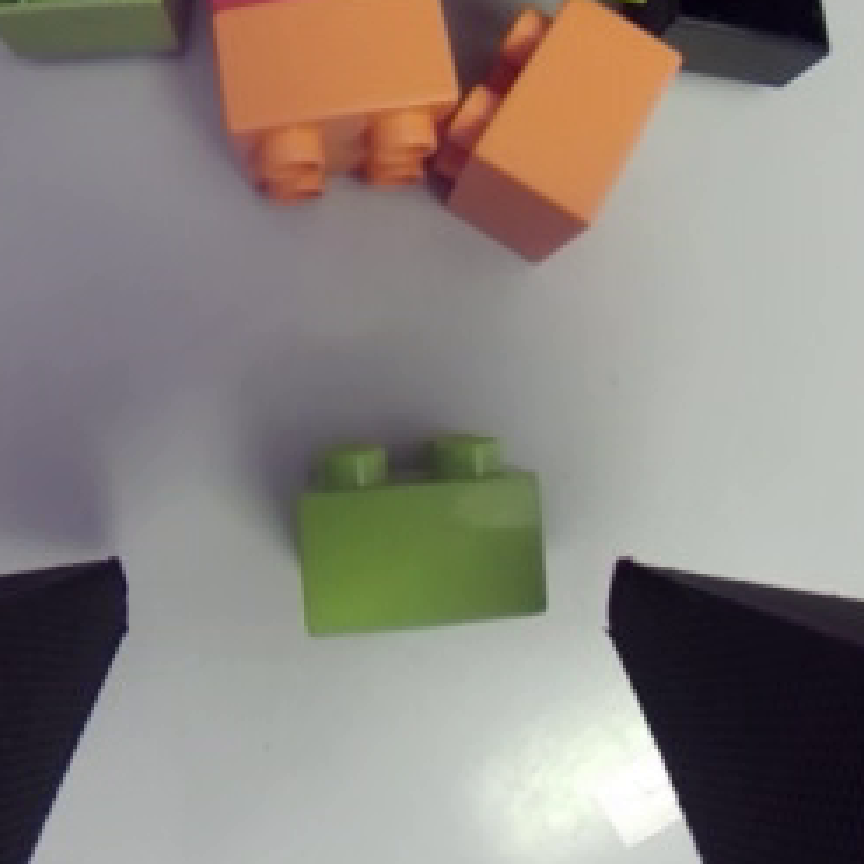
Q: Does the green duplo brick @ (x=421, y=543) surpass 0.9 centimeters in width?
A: yes
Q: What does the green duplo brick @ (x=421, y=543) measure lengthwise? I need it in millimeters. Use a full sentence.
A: Judging from the image, the green duplo brick @ (x=421, y=543) is about 30 millimeters long.
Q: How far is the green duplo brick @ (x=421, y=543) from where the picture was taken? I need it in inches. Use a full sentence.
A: The depth of the green duplo brick @ (x=421, y=543) is 3.9 inches.
